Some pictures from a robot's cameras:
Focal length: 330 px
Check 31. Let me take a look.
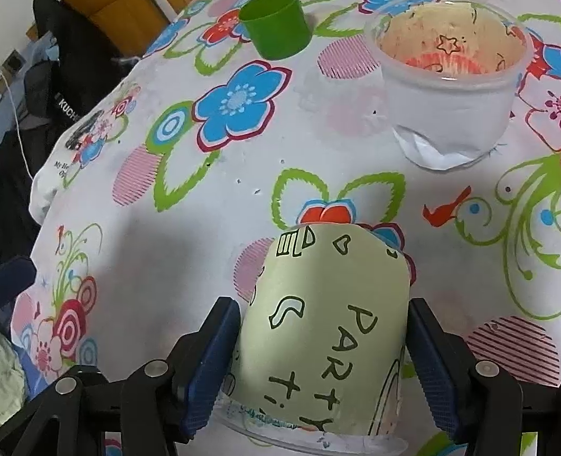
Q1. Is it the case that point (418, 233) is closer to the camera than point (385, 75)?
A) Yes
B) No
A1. B)

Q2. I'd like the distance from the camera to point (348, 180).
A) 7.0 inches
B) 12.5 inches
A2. A)

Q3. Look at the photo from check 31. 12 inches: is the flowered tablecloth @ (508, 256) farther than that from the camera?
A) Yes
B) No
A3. B)

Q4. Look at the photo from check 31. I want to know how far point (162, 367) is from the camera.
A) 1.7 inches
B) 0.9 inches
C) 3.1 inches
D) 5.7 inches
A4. C)

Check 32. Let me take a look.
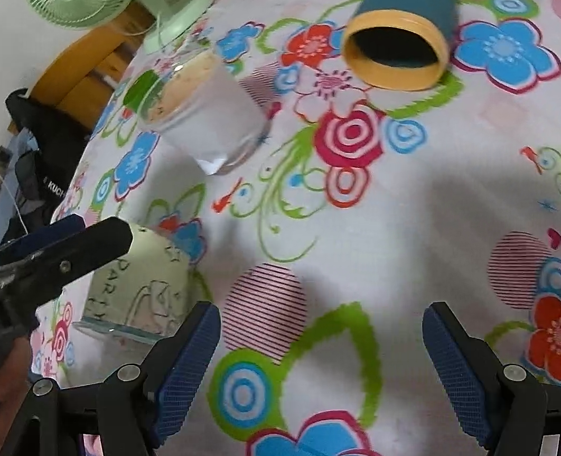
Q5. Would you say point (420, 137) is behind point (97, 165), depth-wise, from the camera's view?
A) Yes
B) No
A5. B)

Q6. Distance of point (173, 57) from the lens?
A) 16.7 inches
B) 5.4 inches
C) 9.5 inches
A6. A)

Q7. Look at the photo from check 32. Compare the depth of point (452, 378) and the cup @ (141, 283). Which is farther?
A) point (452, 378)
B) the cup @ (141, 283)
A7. B)

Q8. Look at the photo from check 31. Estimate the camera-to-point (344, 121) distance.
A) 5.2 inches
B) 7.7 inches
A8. B)

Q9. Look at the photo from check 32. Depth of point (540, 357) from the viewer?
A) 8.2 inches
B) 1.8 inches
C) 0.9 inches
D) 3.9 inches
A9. D)

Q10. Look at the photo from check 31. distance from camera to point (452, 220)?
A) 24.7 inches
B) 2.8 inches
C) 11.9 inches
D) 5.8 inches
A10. D)

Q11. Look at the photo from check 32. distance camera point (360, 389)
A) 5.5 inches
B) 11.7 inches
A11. A)

